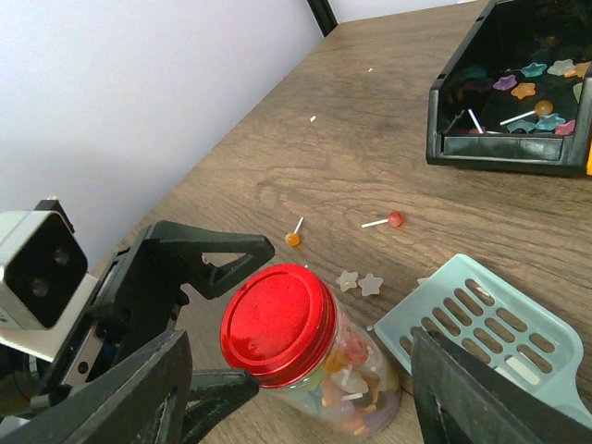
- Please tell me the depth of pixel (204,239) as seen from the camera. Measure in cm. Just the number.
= 22.0
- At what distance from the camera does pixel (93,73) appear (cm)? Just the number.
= 57.7
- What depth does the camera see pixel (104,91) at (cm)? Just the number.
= 59.3
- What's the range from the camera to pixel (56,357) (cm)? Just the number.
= 18.0
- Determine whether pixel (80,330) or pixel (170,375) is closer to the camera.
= pixel (170,375)
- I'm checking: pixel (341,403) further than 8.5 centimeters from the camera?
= Yep
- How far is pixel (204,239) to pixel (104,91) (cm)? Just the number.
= 50.9
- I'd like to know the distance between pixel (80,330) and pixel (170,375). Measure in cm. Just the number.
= 13.6
